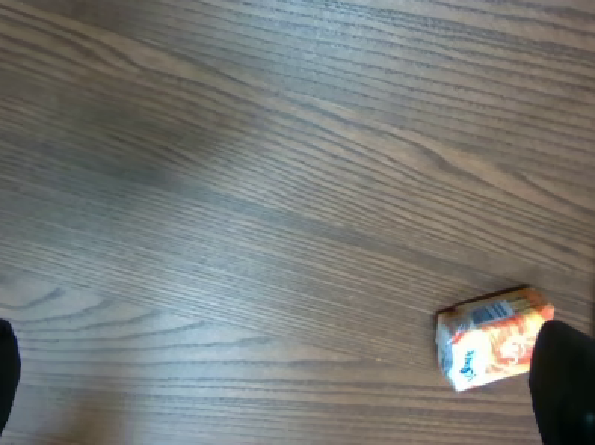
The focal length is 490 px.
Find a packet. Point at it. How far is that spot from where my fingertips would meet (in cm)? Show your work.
Where the fingertips would meet: pixel (260, 348), depth: about 9.5 cm
Packet: pixel (487, 331), depth: about 32.3 cm
Ahead = object depth - fingertip depth = 32.3 - 9.5 = 22.8 cm
Right of the fingertips: about 14.7 cm
Down from the fingertips: about 7.0 cm
Distance = sqrt(ahead^2 + right^2 + down^2) = sqrt(22.8^2 + 14.7^2 + 7.0^2) = 28.0 cm
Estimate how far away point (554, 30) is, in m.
0.293
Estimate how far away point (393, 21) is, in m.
0.280
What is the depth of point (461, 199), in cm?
32.2
